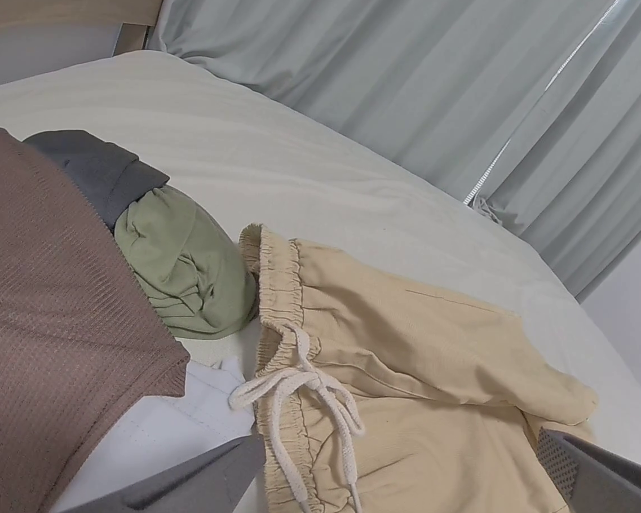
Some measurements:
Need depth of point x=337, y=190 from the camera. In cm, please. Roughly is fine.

54cm or so.

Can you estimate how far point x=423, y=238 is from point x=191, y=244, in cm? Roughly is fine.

It's about 45cm.

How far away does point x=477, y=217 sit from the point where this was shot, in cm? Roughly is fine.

Approximately 112cm.

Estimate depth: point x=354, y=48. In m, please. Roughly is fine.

The camera is 0.93m from point x=354, y=48.

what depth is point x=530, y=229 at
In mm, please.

Roughly 1344mm.

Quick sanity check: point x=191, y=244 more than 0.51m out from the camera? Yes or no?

No

